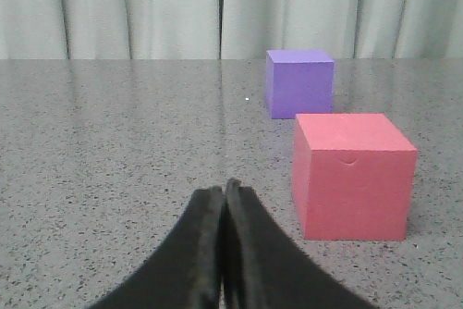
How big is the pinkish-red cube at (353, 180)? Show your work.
Actual span ≈ 8.0 cm
Edge pixels: (353, 238), (355, 113)
Apparent span = sqrt((355 - 353)^2 + (238 - 113)^2) = 125 px
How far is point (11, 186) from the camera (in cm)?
33.9
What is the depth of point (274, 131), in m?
0.43
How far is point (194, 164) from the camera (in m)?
0.37
